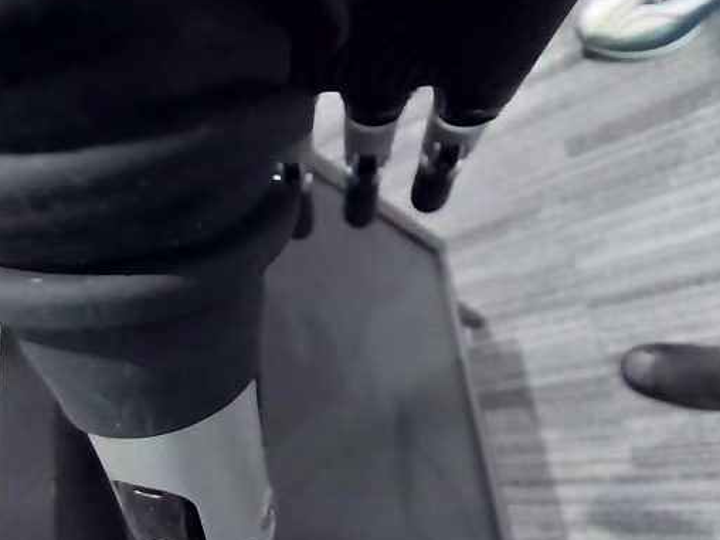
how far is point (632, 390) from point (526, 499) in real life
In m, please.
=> About 0.204 meters.
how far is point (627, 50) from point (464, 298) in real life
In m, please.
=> About 0.419 meters.
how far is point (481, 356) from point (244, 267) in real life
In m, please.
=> About 0.661 meters.
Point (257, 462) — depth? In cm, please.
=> 8.9 centimeters.
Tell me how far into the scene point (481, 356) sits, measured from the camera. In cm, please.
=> 67.7 centimeters or so.
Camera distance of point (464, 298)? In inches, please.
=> Close to 27.9 inches.
